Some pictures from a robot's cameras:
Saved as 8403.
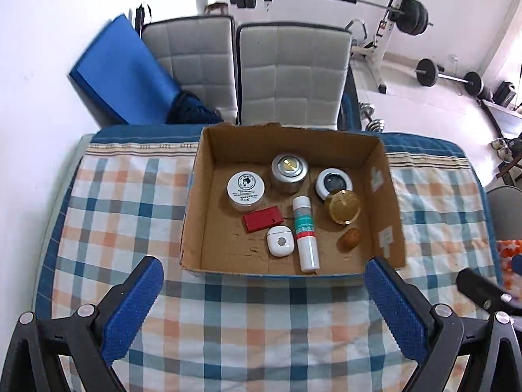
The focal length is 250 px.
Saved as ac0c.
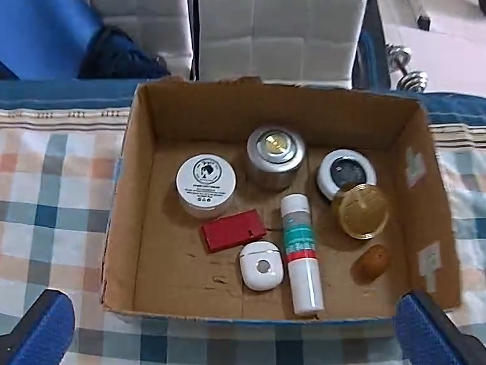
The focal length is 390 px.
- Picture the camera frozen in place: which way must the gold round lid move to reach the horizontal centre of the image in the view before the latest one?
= left
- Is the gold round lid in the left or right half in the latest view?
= right
